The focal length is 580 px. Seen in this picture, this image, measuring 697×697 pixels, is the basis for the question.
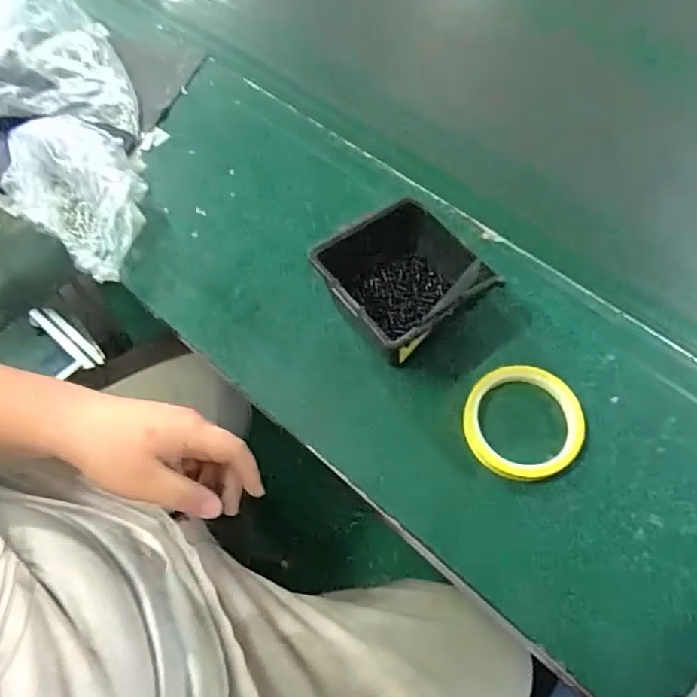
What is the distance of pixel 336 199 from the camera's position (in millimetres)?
614

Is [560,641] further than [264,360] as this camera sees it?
No

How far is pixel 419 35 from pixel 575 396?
89.9 centimetres

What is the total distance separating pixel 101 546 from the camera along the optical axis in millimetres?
430

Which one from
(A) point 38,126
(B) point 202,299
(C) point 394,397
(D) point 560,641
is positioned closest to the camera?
(D) point 560,641

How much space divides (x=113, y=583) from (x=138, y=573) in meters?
0.030

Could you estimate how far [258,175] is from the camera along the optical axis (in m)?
0.624

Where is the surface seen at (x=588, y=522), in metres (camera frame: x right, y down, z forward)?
(0.181, 0.131, 0.437)

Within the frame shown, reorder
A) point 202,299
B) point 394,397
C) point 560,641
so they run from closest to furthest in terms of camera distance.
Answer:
point 560,641 → point 394,397 → point 202,299

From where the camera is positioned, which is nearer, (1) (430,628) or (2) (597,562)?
(2) (597,562)

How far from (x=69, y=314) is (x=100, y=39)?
34.9 cm

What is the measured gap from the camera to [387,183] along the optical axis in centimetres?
62.4

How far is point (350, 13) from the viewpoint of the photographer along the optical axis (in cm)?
118.8

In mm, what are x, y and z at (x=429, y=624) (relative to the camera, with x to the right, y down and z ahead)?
(79, 271, 570)

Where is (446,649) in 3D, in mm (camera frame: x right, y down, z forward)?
(93, 284, 548)

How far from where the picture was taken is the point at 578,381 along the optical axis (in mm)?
499

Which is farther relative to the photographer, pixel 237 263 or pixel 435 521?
pixel 237 263

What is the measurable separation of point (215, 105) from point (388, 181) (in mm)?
235

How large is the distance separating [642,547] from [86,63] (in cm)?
76.9

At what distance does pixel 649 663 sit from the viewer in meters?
0.386

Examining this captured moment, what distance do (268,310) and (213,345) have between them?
60mm

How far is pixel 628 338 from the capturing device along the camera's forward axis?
1.719ft

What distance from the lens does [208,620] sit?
18.42 inches
